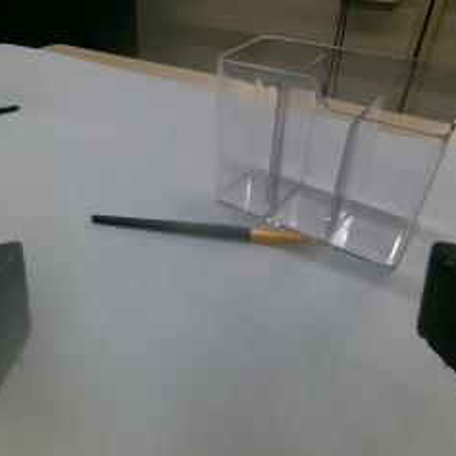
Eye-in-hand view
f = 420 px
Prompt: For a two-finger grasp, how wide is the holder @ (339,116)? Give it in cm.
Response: 12.4 cm

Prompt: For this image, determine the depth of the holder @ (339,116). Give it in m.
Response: 0.210 m

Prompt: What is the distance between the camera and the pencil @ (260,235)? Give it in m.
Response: 0.263 m

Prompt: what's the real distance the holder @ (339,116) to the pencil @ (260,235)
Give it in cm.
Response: 8.6 cm

